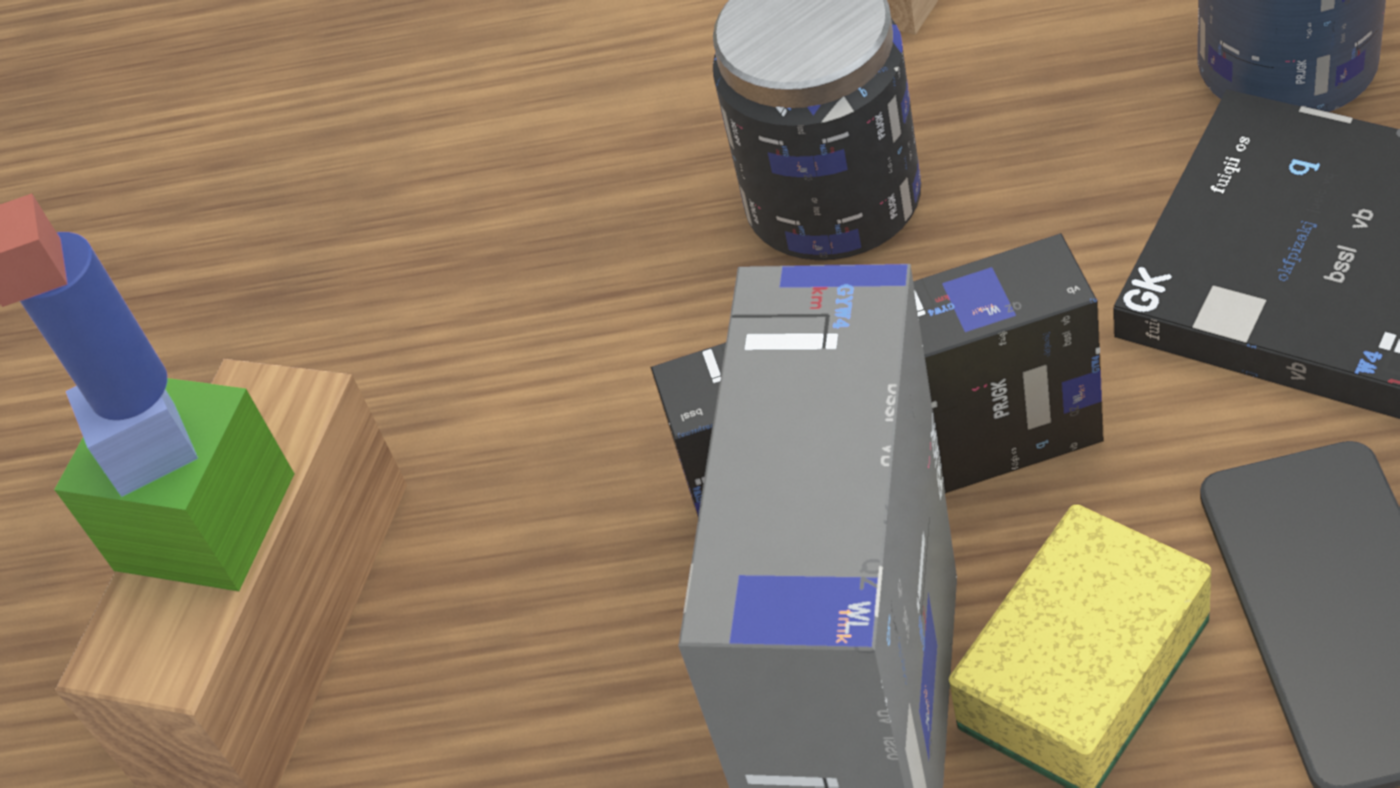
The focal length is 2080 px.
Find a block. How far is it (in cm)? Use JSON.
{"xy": [193, 501], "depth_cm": 75.0}
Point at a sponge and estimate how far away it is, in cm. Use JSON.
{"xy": [1081, 649], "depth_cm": 75.9}
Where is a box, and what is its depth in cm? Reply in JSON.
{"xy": [823, 539], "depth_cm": 62.1}
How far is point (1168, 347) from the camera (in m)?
0.878
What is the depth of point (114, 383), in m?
0.720
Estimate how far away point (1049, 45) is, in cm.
100.5
